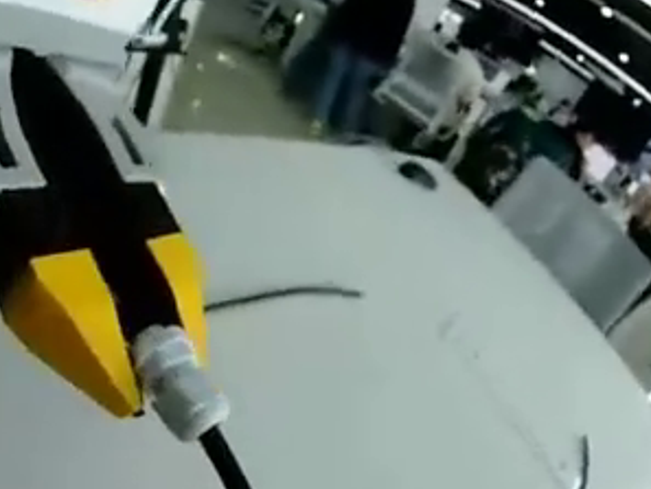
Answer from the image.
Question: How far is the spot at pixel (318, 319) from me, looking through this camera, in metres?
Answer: 0.496 metres

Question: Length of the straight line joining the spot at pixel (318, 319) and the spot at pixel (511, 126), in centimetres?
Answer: 243.8 centimetres

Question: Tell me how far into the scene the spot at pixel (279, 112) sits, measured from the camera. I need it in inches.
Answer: 127.1 inches

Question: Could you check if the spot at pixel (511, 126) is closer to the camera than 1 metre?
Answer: no

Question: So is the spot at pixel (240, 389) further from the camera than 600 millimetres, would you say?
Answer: no

